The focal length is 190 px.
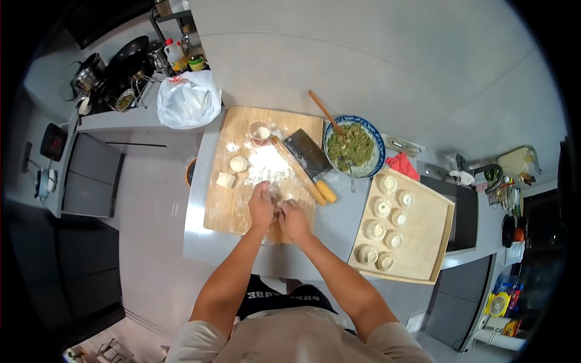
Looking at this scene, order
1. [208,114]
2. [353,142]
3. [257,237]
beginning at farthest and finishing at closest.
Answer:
[353,142] > [208,114] > [257,237]

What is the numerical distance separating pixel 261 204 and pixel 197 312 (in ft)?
1.060

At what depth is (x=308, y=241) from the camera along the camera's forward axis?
46.6cm

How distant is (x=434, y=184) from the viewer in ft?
3.285

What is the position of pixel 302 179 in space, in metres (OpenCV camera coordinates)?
(0.039, -0.013, 0.589)

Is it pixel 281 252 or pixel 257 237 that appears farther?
pixel 281 252

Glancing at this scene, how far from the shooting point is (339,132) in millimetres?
614

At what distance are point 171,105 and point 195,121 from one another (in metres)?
0.186

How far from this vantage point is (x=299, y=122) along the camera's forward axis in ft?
2.122

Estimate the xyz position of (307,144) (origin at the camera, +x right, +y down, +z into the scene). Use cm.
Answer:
(6.1, -13.2, 62.6)

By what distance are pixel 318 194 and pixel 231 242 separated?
0.323m

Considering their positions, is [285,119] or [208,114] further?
[285,119]

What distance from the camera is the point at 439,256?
0.612 metres

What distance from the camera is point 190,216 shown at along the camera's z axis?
571 mm

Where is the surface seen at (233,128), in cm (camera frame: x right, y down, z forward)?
(-20.2, -19.4, 62.5)

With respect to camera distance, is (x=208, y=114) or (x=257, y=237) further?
(x=208, y=114)

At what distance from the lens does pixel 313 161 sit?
24.13 inches

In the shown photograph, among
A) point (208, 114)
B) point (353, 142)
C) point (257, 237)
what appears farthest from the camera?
point (353, 142)

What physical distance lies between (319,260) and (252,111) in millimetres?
549

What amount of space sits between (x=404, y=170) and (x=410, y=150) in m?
0.099

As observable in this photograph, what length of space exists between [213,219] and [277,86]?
52.5 centimetres

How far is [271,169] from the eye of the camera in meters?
0.607

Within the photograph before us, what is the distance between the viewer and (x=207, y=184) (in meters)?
0.592
